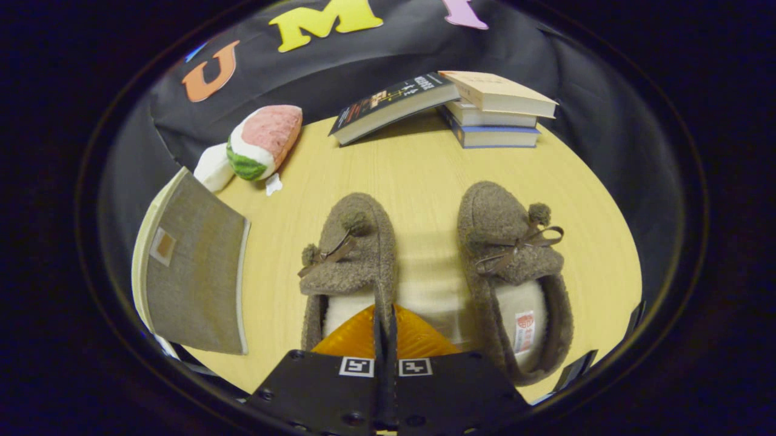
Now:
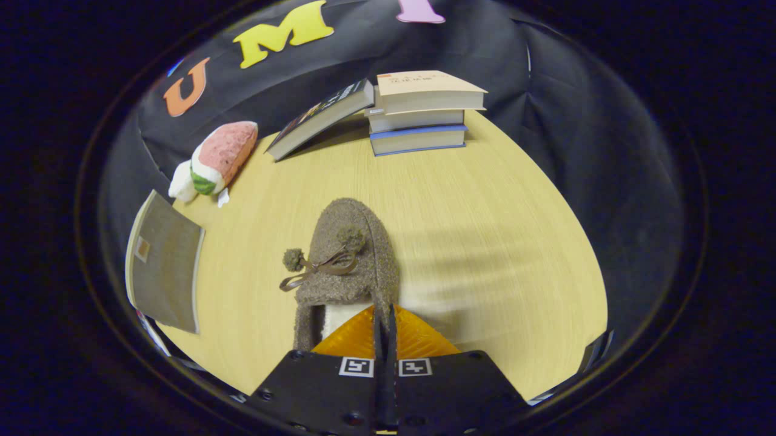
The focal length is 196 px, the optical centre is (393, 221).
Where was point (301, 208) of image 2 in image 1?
[407, 194]
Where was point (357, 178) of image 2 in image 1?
[461, 168]
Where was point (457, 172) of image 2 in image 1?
[540, 170]
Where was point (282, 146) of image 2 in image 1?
[350, 130]
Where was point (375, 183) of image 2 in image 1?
[481, 174]
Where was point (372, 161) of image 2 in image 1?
[466, 153]
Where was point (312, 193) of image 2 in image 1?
[415, 179]
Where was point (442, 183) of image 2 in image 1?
[534, 178]
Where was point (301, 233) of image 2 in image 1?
[420, 221]
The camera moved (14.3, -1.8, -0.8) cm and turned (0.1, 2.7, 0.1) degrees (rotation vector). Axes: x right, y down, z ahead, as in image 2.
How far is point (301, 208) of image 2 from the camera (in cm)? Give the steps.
Same point in image 1: (407, 194)
Lens distortion: too large to triangulate
Estimated depth ~ 26.6 cm
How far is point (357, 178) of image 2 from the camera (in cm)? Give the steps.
Same point in image 1: (461, 168)
Lens distortion: too large to triangulate
Estimated depth ~ 28.5 cm
